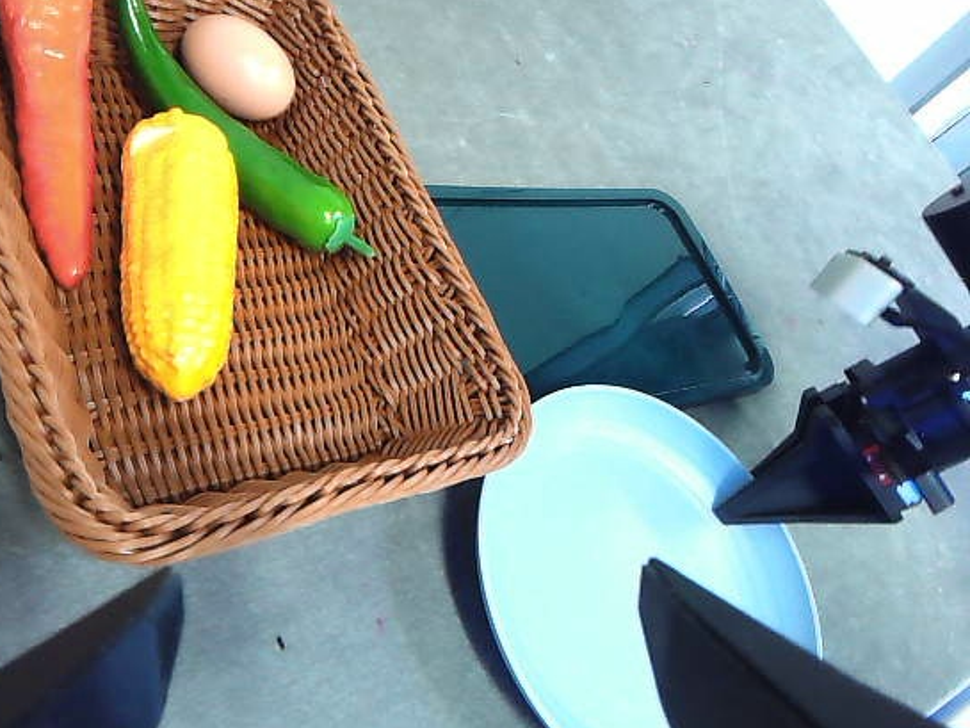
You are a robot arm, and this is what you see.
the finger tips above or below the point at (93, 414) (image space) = Below
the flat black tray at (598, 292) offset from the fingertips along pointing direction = 39.1 centimetres
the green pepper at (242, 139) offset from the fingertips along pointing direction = 29.1 centimetres
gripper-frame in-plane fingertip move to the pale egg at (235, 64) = Left: 8.7 centimetres and up: 8.1 centimetres
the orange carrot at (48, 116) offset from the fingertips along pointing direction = 23.6 centimetres
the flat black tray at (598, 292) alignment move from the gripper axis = Right: 11.5 centimetres and down: 4.9 centimetres
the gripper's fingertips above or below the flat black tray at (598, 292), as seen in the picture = Below
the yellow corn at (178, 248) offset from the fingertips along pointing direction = 20.1 centimetres
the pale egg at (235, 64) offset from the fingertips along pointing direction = 31.6 centimetres
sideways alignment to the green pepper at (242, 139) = Left: 8.1 centimetres
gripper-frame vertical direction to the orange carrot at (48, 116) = Up
